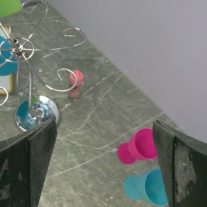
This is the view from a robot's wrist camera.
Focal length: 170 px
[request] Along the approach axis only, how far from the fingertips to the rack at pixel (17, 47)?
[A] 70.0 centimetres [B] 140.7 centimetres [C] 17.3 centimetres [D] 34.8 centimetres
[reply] [C]
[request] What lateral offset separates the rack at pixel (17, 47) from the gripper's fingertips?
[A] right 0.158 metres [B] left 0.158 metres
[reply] [B]
